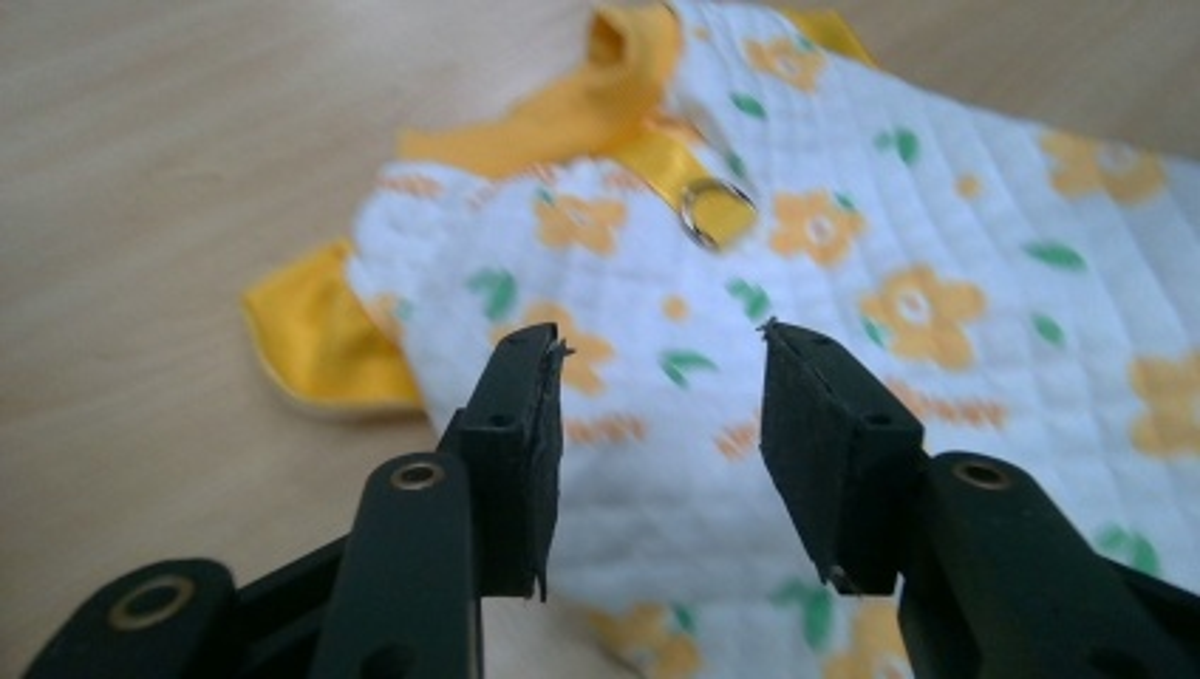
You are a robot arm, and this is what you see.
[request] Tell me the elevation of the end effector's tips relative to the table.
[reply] 4.7 centimetres.
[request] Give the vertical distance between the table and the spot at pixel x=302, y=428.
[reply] 0.0 centimetres.
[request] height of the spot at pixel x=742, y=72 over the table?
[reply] 2.4 centimetres.
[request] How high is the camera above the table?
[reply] 14.6 centimetres.
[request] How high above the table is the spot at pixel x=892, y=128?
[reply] 1.9 centimetres.
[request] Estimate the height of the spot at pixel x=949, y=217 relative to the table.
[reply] 1.8 centimetres.
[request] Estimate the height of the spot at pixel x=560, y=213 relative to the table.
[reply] 2.0 centimetres.
